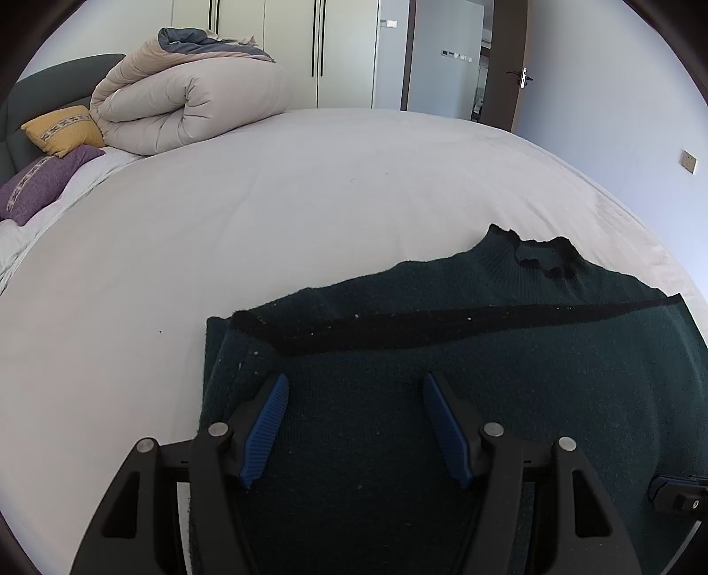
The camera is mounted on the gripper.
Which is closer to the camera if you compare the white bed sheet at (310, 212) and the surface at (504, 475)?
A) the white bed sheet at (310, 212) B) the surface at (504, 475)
B
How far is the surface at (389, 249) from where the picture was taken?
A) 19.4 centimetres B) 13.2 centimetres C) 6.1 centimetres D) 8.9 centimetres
A
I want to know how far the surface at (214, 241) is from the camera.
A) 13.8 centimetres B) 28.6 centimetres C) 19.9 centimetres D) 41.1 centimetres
C
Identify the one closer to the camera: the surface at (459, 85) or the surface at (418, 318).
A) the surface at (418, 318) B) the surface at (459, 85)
A
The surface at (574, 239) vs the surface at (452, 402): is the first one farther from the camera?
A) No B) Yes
B
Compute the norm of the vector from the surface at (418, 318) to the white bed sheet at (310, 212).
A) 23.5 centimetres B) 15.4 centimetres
B
